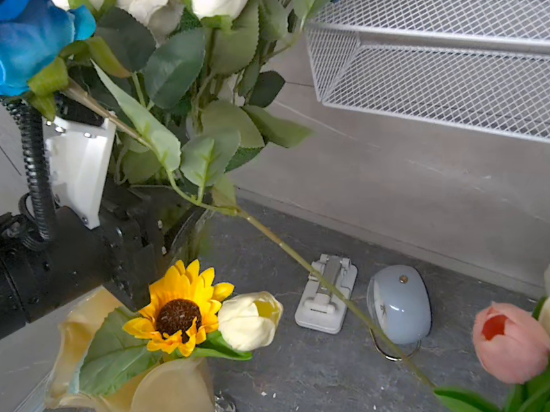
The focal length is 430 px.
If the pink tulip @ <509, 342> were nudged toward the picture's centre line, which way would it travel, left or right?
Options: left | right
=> left
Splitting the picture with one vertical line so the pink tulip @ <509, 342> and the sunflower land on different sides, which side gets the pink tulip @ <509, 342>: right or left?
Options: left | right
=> right
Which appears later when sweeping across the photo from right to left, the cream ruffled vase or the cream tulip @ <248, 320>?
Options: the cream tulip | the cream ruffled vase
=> the cream ruffled vase
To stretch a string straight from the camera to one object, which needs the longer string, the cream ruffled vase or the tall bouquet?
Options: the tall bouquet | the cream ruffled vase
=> the cream ruffled vase
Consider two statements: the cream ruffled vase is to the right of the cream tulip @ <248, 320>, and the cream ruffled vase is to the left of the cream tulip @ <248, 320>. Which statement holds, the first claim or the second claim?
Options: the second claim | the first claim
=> the second claim
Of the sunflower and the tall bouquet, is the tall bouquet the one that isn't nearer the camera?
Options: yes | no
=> no
